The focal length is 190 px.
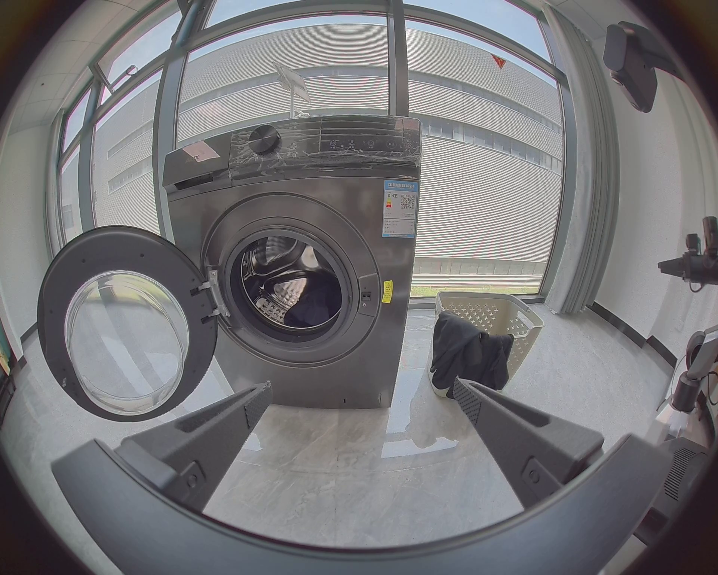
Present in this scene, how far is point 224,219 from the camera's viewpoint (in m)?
0.36

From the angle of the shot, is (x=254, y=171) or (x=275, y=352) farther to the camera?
(x=275, y=352)

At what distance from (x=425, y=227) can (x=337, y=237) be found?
896mm

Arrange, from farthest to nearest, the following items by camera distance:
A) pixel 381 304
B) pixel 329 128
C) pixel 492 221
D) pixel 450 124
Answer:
pixel 492 221 > pixel 450 124 > pixel 381 304 > pixel 329 128

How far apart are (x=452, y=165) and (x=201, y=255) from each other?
4.195 feet

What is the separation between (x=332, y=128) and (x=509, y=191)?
1.34 meters

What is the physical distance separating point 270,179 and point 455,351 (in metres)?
0.61

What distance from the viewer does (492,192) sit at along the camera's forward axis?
1.03 meters

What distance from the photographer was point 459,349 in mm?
489

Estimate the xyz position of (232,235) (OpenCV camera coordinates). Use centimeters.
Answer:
(-28.2, -11.4, 37.9)

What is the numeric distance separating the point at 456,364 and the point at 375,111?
121.5 centimetres

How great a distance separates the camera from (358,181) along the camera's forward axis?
33.1 centimetres

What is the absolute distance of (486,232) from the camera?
3.724 ft

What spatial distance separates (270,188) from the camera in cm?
33.2

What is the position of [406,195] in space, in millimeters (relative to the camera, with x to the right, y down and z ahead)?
(91, -174, 345)

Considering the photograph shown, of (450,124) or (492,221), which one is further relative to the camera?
(492,221)

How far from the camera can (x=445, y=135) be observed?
0.89 meters

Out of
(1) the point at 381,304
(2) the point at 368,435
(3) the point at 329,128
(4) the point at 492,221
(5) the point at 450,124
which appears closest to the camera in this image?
(3) the point at 329,128

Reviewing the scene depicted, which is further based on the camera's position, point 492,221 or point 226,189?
point 492,221

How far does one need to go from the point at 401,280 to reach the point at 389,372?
11.45 inches

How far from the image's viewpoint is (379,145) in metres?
0.30

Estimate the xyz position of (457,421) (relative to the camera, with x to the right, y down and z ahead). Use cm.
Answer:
(35.0, 47.7, 55.7)

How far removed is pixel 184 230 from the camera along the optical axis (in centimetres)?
36.0
